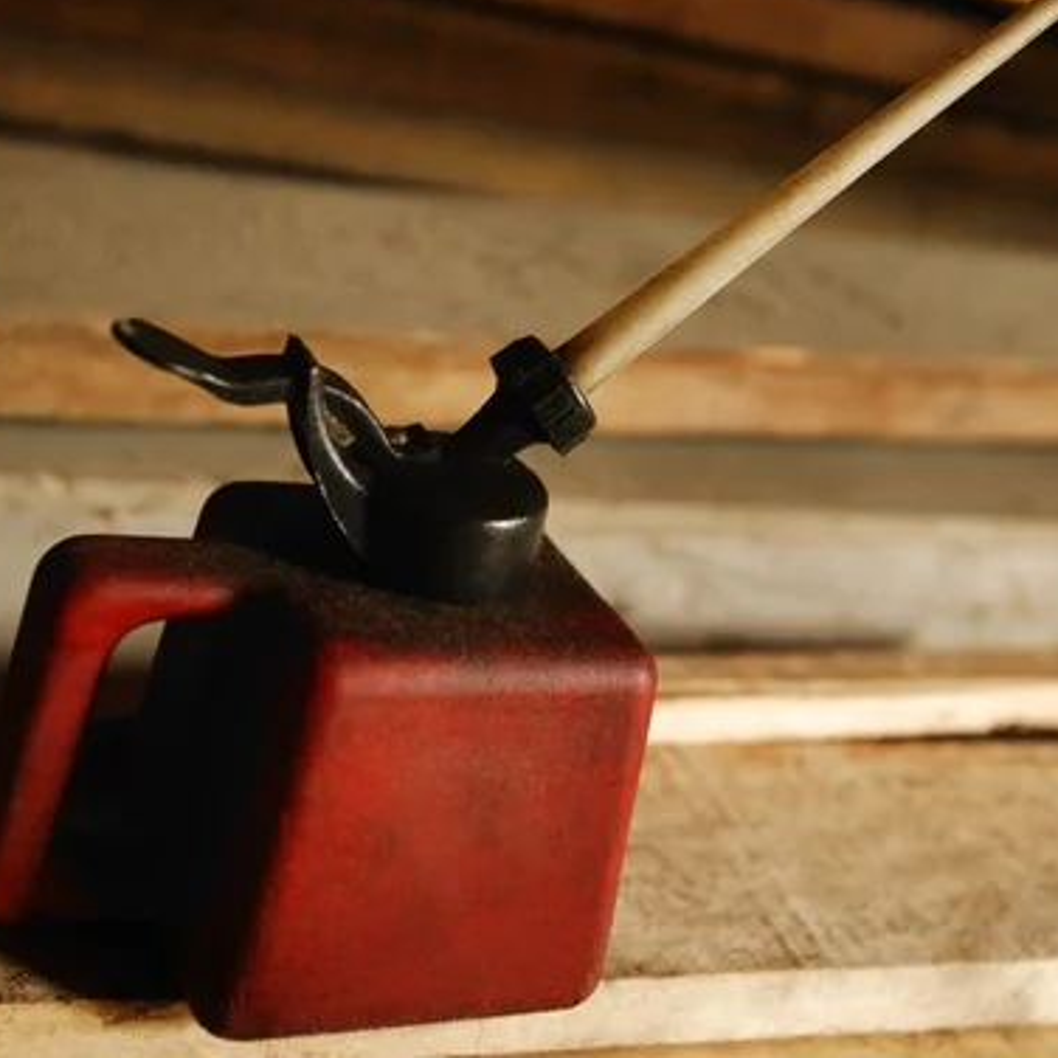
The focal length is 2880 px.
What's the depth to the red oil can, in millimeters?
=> 601
